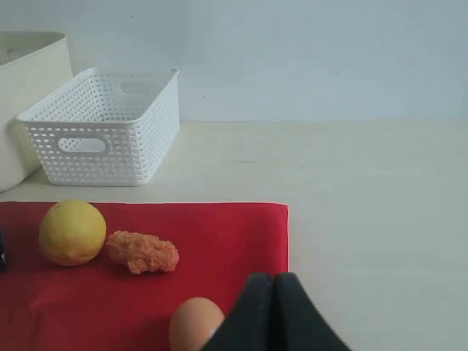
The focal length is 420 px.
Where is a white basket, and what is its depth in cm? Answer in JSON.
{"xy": [104, 131], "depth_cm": 47.3}
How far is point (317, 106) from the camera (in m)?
0.68
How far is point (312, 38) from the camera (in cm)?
61.7
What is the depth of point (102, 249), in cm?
41.1
